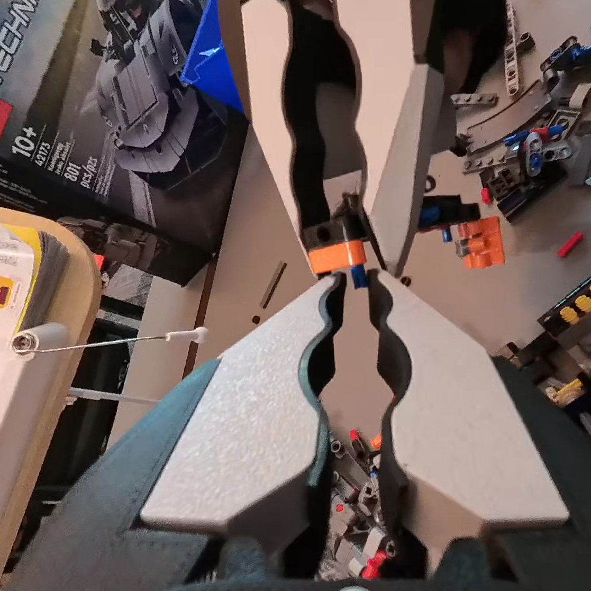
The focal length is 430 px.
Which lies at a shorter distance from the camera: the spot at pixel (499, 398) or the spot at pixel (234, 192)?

The spot at pixel (499, 398)

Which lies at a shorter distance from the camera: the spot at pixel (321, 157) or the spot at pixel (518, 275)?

The spot at pixel (321, 157)

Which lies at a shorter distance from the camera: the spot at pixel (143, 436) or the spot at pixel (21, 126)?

The spot at pixel (143, 436)

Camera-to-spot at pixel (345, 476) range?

Approx. 0.272 m

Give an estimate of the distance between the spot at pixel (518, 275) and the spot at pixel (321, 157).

Approx. 0.141 m

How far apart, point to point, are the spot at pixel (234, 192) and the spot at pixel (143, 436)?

Approx. 0.498 m

